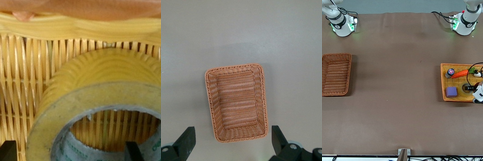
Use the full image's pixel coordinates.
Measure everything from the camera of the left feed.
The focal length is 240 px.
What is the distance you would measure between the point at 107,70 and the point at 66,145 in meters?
0.07

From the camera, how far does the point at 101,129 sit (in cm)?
19.8

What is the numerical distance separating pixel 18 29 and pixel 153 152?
5.21 inches

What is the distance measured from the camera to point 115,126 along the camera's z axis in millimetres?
196

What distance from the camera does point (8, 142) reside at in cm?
15.2

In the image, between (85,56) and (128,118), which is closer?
(85,56)

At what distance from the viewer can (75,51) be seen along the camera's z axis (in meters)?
0.17

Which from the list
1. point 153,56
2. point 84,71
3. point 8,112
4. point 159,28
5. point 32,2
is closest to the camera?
point 32,2

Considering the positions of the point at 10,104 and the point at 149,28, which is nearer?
the point at 149,28

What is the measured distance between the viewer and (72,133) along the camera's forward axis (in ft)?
0.65

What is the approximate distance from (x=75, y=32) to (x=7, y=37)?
0.05 metres

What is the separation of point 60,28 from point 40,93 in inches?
2.62

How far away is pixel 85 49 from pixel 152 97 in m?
0.06

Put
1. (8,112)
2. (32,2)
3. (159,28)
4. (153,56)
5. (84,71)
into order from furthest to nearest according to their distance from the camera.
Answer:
(8,112), (153,56), (84,71), (159,28), (32,2)

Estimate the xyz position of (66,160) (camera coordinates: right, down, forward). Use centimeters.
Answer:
(-1.0, 5.6, 17.0)

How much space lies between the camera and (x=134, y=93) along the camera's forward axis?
0.12m

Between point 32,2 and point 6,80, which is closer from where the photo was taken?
point 32,2

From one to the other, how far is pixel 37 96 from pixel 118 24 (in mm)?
98

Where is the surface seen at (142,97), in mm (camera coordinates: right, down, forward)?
(32, 9, 123)

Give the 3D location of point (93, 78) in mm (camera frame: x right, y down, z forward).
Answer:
(7, -1, 128)

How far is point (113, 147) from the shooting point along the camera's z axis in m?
0.20

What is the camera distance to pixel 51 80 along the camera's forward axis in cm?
16.9

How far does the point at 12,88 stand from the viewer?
179mm
